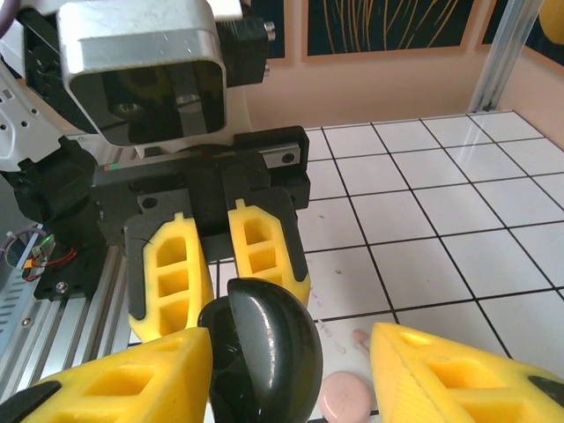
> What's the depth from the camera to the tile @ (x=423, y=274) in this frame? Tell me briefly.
The depth of the tile @ (x=423, y=274) is 432 mm.
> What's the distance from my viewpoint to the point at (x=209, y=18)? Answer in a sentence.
The point at (x=209, y=18) appears at a camera distance of 96 mm.
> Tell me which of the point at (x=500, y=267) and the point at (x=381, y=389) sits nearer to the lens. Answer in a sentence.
Out of the point at (x=500, y=267) and the point at (x=381, y=389), closest to the camera is the point at (x=381, y=389).
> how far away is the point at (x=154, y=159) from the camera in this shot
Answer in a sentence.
The distance between the lens and the point at (x=154, y=159) is 147 mm.
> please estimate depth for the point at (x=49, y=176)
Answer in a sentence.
Relative to the camera, the point at (x=49, y=176) sits at a depth of 377 mm.
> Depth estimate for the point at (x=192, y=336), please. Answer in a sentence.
The estimated depth of the point at (x=192, y=336) from the camera is 82 mm.
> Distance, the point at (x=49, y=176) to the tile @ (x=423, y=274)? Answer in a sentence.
Measured in 3D, the distance from the point at (x=49, y=176) to the tile @ (x=423, y=274) is 449 mm.
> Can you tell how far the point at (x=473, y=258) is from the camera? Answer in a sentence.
From where the picture was taken, the point at (x=473, y=258) is about 446 mm away.
